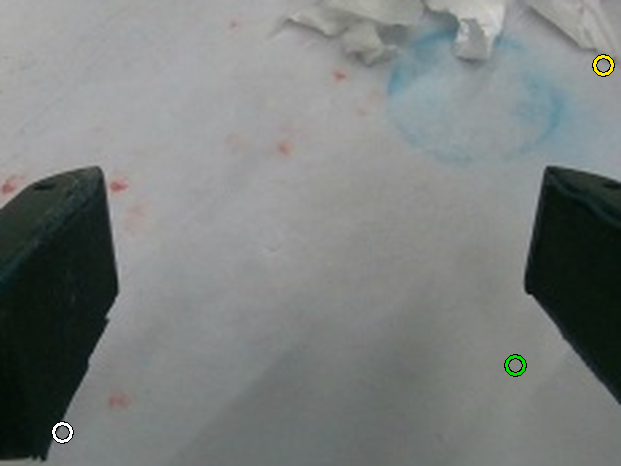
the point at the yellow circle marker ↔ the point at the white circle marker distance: 16 cm
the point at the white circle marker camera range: 12 cm
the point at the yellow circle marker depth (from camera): 16 cm
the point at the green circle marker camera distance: 12 cm
